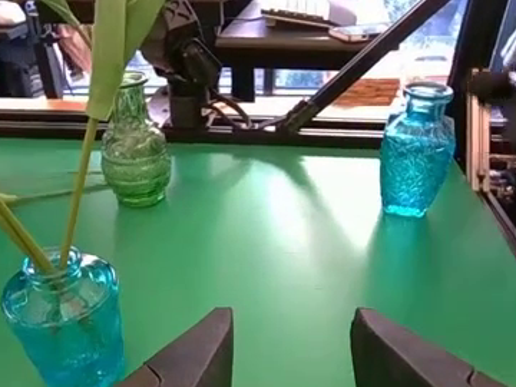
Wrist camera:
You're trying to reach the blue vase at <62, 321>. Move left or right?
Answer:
left
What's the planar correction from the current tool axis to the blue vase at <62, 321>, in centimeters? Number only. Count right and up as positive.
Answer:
[-11.9, -7.7]
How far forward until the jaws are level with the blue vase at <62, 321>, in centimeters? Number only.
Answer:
15.1
